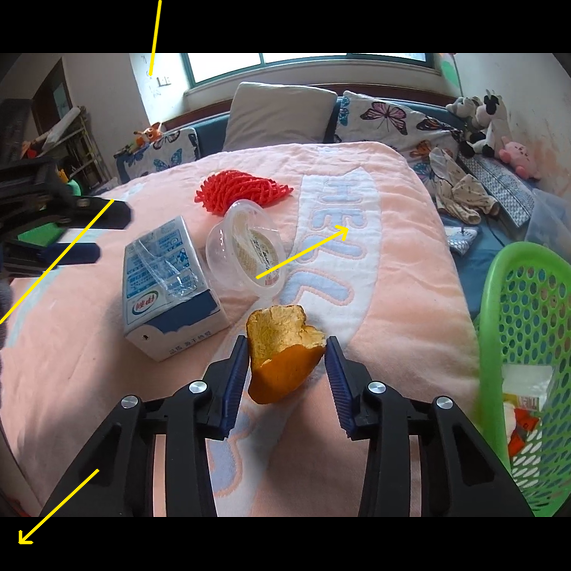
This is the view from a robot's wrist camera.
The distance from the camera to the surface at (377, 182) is 26.2 cm.
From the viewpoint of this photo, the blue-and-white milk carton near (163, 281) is 14.0 cm away.
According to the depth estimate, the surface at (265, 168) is 34.2 cm from the camera.
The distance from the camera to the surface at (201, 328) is 14.6 cm.
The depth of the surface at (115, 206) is 10.9 cm.
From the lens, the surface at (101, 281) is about 22.9 cm away.
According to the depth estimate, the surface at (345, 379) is 8.4 cm from the camera.
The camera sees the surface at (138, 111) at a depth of 103.5 cm.
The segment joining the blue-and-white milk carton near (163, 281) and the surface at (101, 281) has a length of 17.5 cm.
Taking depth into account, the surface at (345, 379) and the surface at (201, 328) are 10.0 cm apart.
